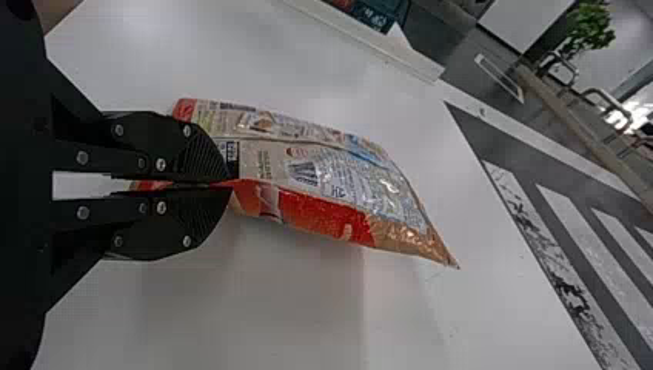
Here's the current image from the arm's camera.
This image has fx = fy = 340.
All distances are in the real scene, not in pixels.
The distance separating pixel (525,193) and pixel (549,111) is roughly 4.28 m.
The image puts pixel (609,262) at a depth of 2.70 m.
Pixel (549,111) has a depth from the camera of 6.08 m.
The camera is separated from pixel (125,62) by 0.31 m.
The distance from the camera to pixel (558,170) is 3.77 m.
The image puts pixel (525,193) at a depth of 2.78 m.
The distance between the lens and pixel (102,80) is 0.28 m.
